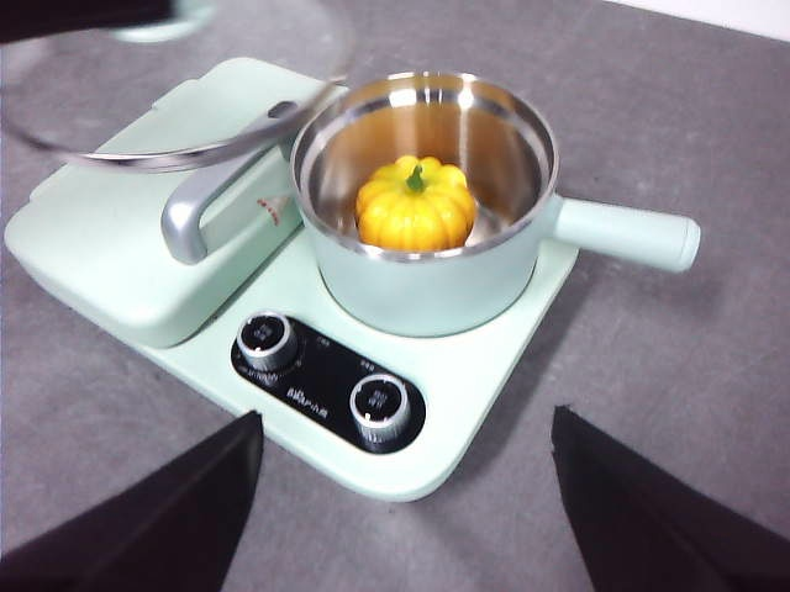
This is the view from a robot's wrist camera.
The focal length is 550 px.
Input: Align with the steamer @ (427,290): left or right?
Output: For the steamer @ (427,290), it's right.
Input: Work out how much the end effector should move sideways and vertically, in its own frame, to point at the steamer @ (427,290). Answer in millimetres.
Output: You'd move 12 millimetres right and 37 millimetres down.
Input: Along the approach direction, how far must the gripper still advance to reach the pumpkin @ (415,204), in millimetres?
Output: The pumpkin @ (415,204) is 245 millimetres ahead.
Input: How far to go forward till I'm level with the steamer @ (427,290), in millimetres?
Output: About 184 millimetres.
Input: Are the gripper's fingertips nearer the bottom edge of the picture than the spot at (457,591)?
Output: No.
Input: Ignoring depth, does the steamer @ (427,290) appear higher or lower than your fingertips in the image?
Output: The steamer @ (427,290) is higher in the image.
